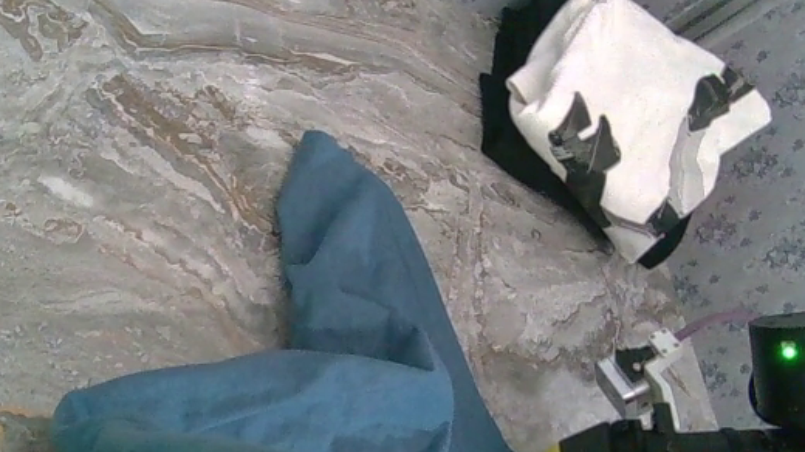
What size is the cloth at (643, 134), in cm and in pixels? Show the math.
True size ≈ 23.7 cm
Edge pixels: (536, 44), (711, 191)
Size in the image = sqrt((711 - 536)^2 + (191 - 44)^2) = 229 px
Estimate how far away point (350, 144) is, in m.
0.505
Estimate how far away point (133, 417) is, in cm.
32.5
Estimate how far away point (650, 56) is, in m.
0.590
